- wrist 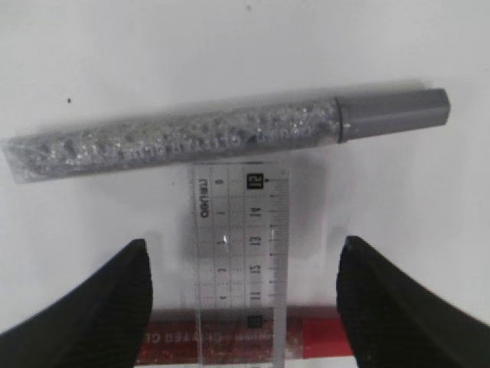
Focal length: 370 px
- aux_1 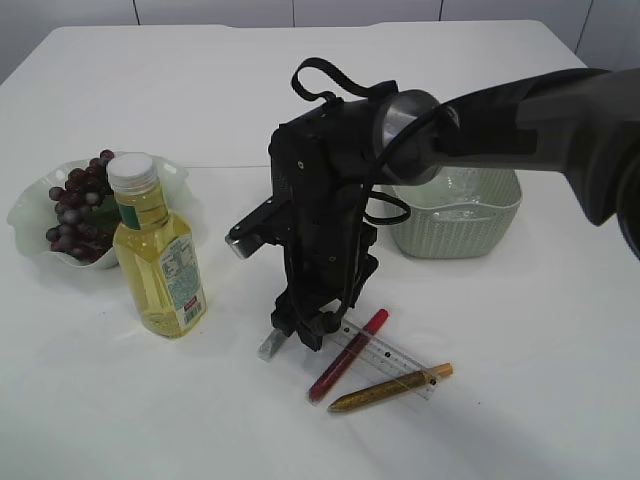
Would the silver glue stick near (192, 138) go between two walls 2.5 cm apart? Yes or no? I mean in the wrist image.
Yes
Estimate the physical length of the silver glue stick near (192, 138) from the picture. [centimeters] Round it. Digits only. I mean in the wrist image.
13
